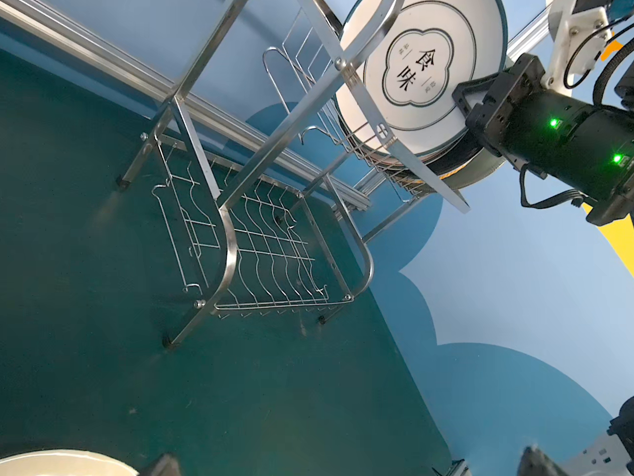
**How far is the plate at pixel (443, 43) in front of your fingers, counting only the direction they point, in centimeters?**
39cm

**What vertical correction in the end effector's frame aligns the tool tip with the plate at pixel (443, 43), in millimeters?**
up by 131mm

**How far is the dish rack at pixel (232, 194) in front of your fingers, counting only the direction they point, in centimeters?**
26cm

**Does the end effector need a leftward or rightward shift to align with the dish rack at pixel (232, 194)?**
left

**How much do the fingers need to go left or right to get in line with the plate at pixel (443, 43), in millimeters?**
right by 112mm

